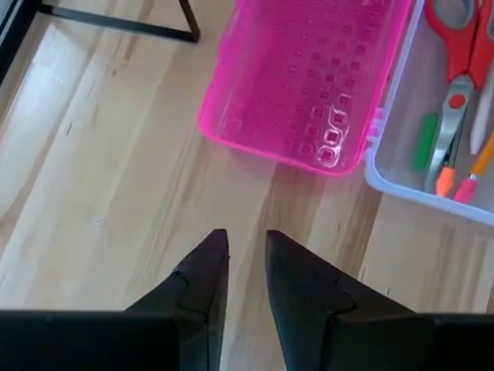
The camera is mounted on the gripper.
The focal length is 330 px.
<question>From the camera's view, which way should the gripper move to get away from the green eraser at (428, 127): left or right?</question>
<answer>left</answer>
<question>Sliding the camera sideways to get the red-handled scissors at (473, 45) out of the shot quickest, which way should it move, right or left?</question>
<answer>left</answer>
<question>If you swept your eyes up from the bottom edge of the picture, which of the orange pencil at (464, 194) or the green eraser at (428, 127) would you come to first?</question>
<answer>the orange pencil</answer>
